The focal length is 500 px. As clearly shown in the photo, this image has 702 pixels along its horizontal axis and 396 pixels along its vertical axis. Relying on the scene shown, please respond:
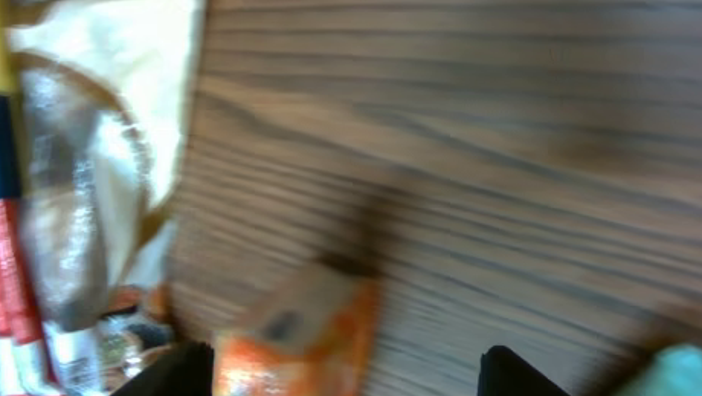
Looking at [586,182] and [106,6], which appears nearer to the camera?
[586,182]

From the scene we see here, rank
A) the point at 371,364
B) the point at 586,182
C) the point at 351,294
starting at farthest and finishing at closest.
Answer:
the point at 371,364 → the point at 351,294 → the point at 586,182

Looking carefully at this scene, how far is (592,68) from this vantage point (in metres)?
0.124

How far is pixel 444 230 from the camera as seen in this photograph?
149 mm

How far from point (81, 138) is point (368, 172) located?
0.324 feet

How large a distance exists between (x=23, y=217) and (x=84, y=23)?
0.230 feet

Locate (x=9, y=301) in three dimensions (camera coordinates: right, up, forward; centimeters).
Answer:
(-12.2, -3.7, 17.6)

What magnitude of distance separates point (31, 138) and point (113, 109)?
0.027 meters

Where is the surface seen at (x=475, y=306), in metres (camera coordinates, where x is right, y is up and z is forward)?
(0.038, -0.033, 0.151)

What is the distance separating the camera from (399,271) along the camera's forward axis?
0.158 metres

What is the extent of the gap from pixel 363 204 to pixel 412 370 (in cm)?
5.8

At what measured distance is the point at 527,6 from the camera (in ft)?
0.414

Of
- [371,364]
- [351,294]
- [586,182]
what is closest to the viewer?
[586,182]

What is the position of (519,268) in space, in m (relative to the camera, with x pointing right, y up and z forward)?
(0.049, -0.020, 0.143)

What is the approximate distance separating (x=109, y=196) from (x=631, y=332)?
17.2 centimetres

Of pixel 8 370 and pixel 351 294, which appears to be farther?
pixel 8 370

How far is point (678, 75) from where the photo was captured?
0.117m

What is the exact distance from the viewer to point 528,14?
12.6 centimetres

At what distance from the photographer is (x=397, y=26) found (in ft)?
0.460

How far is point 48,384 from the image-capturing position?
18.1 cm

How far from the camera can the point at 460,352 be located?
15.7cm
